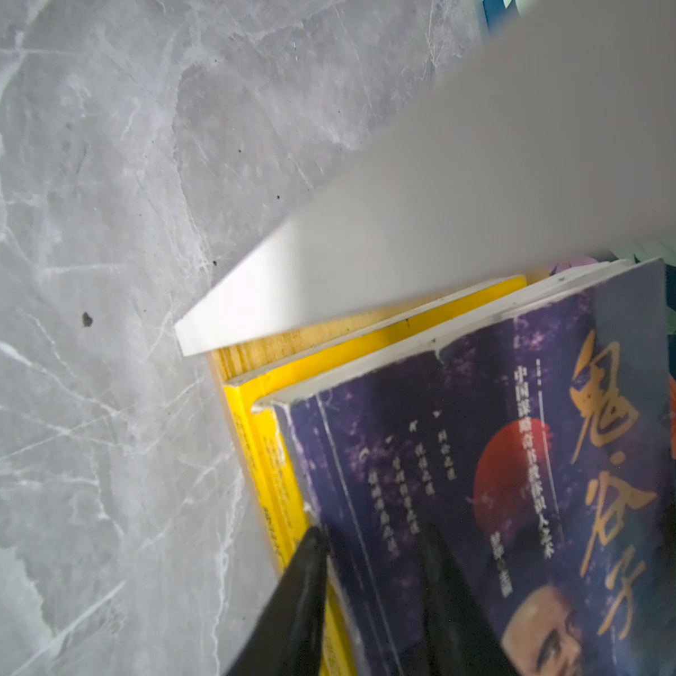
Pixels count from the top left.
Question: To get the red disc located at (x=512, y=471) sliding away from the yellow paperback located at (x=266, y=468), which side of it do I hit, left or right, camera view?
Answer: Left

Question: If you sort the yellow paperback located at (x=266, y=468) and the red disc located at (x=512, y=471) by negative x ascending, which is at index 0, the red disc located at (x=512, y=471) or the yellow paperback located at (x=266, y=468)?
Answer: The red disc

